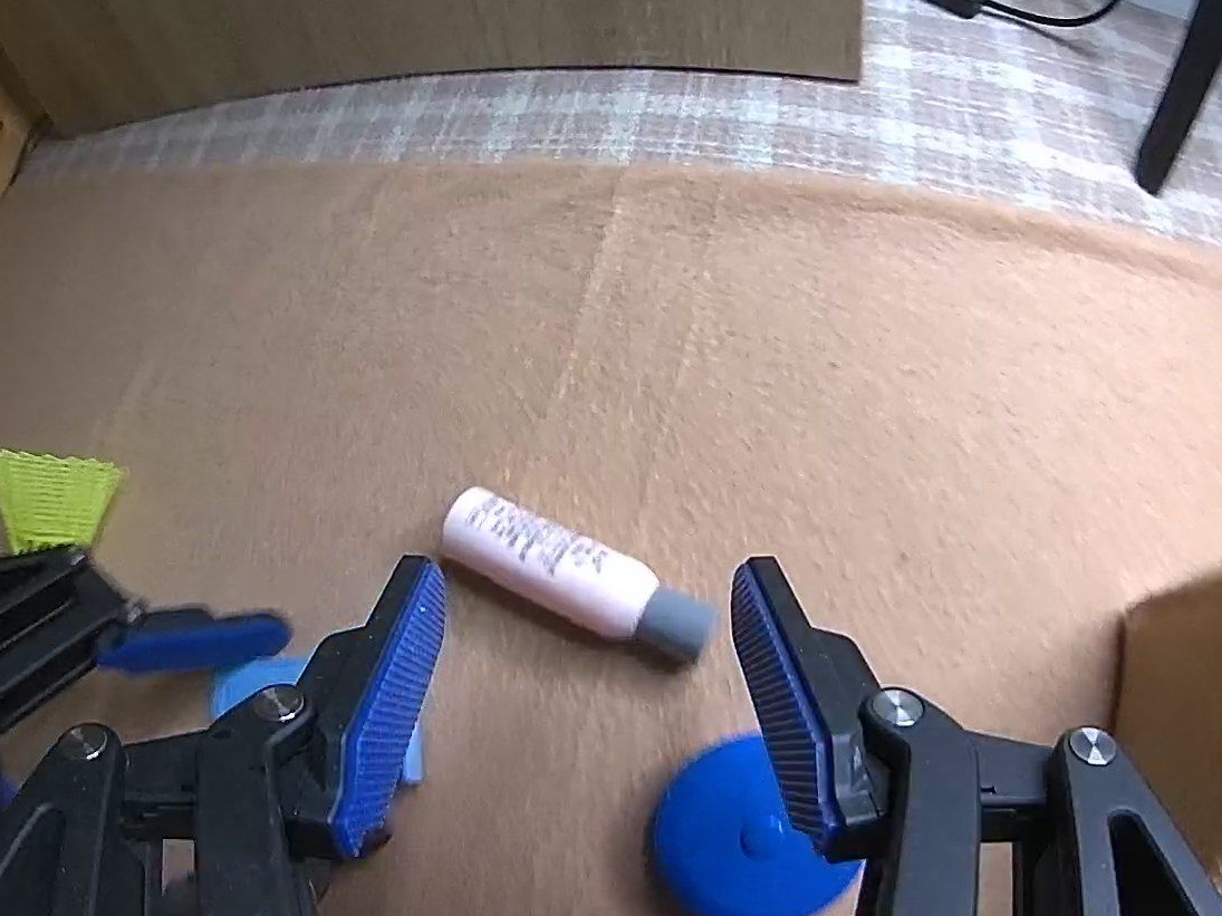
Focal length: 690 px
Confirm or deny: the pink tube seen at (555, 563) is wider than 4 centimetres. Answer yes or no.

No

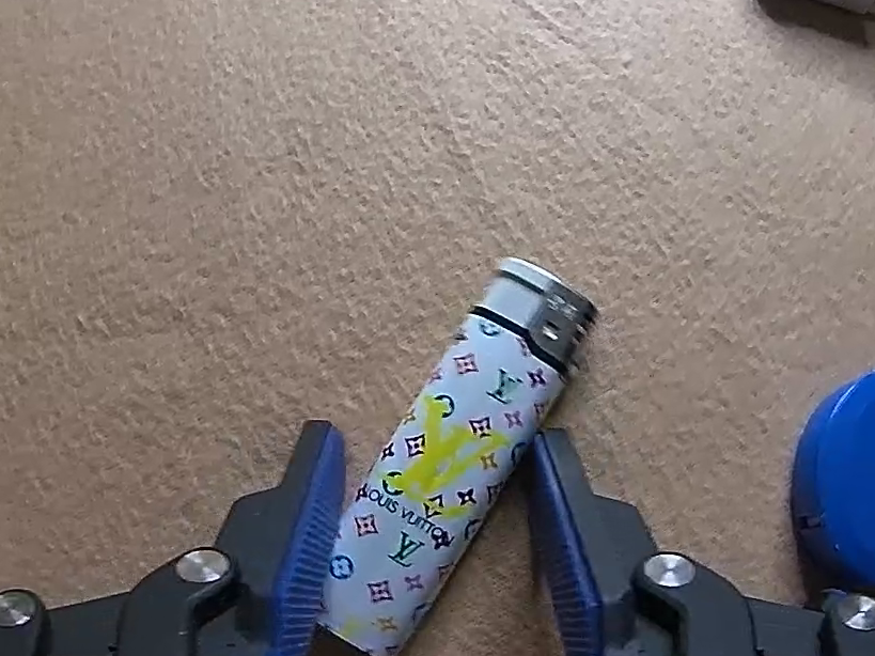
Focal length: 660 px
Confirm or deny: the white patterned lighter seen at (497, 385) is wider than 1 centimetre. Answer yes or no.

Yes

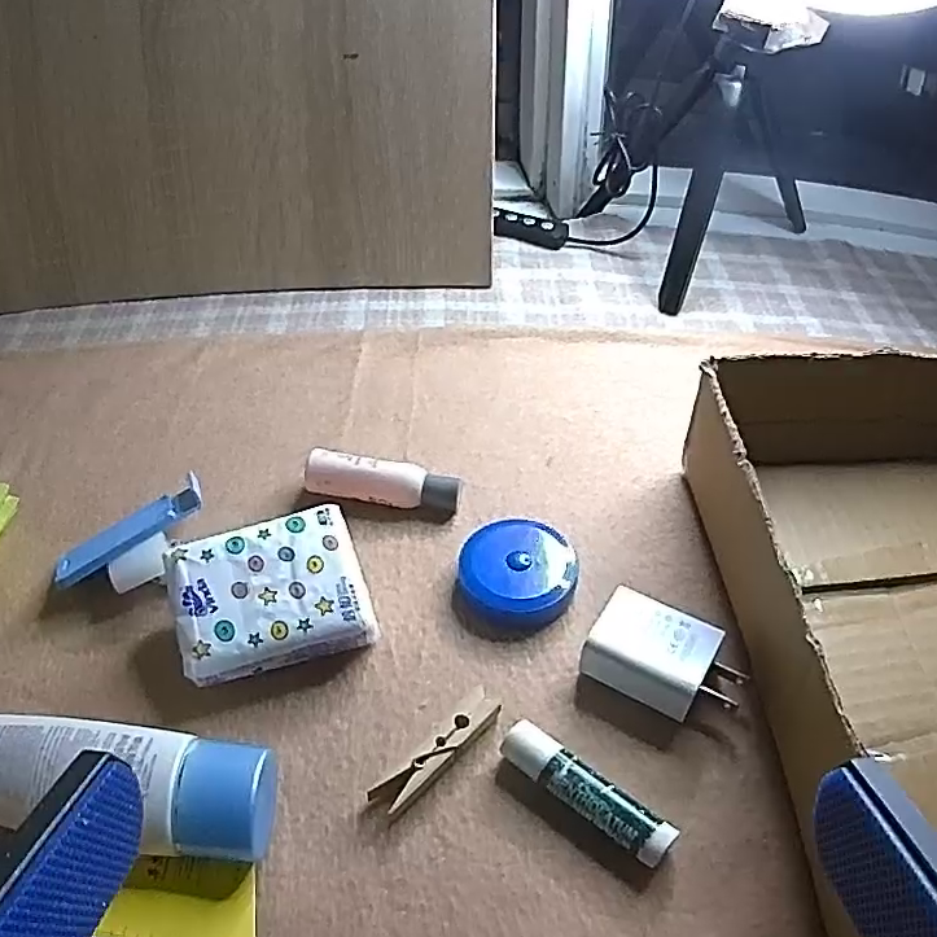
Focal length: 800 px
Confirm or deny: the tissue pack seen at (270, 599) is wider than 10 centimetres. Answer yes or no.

No

